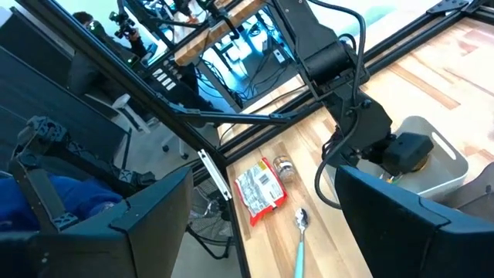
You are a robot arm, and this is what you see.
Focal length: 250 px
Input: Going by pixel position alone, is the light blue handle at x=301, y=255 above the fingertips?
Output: no
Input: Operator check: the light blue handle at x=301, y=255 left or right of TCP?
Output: right
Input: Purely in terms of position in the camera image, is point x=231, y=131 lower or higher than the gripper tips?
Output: higher
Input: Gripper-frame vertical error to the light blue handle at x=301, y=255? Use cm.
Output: down 33.3
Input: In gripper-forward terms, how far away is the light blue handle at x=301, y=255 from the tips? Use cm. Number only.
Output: 27.9
